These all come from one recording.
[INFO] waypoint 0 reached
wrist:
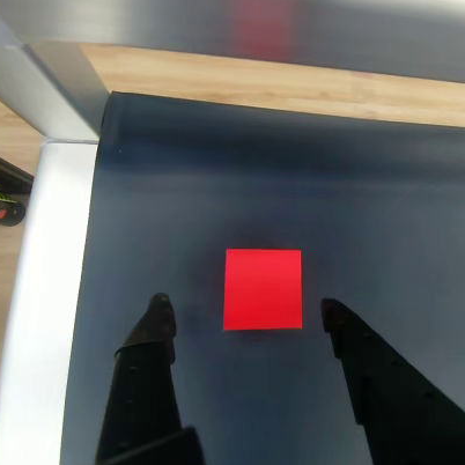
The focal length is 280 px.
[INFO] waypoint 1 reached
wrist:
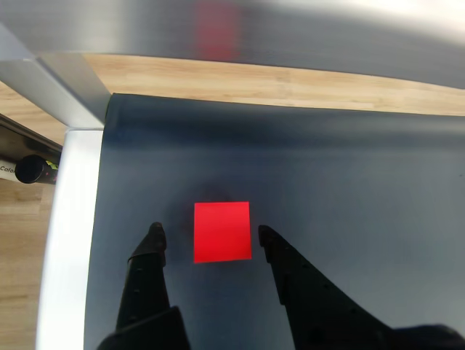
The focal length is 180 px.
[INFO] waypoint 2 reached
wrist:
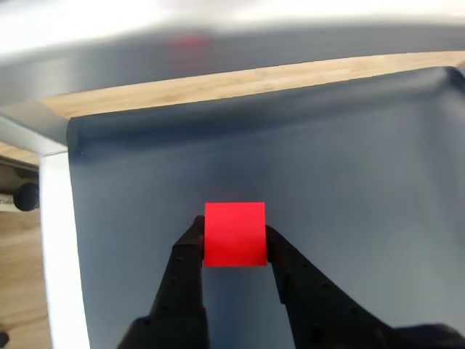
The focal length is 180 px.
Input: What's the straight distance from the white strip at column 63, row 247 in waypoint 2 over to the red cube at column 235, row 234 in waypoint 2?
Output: Around 5.3 in.
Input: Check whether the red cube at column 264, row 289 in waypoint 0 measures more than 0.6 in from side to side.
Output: yes
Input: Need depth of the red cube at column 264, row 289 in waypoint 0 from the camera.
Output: 4.3 in or so.
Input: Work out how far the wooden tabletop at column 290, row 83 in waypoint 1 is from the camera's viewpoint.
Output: 43.2 in or so.
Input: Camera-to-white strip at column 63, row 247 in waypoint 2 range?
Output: 5.3 in from the camera.
